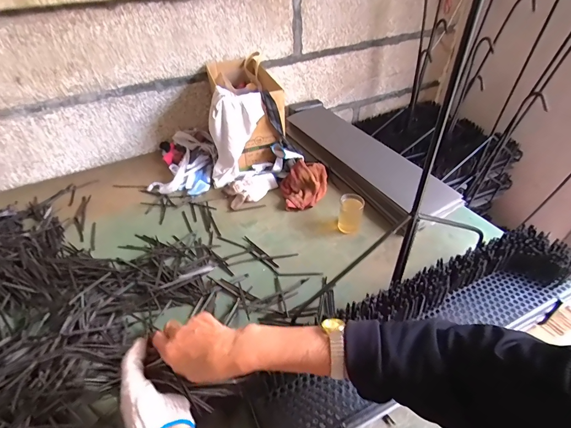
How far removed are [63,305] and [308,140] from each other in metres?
0.81

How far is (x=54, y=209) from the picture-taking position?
86.5 centimetres

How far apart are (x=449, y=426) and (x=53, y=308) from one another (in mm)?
700

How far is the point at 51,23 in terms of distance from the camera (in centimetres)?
81.1

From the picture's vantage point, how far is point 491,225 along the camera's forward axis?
763mm

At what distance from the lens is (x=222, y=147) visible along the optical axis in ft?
3.01

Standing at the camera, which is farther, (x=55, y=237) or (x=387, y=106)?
(x=387, y=106)

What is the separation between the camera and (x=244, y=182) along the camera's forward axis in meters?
0.90

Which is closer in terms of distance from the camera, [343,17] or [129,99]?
[129,99]

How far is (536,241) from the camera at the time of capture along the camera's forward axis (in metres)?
0.56

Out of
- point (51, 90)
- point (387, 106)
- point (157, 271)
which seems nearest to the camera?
point (157, 271)

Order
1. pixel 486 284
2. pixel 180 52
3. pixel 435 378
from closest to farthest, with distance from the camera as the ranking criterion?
pixel 435 378 → pixel 486 284 → pixel 180 52

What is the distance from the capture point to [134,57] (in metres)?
0.94

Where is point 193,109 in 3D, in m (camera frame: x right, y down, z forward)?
(-0.321, -0.366, 1.114)

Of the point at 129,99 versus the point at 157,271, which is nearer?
the point at 157,271

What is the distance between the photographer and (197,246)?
2.519 ft

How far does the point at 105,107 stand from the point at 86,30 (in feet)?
0.69

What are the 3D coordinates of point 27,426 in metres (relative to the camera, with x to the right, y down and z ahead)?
(-0.380, 0.312, 0.469)

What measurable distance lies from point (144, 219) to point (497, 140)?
3.702 ft

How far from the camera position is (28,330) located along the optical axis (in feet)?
1.98

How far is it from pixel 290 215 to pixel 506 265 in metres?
0.47

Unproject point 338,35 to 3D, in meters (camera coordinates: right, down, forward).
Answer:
(0.208, -0.697, 1.244)

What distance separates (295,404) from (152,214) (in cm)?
62.3
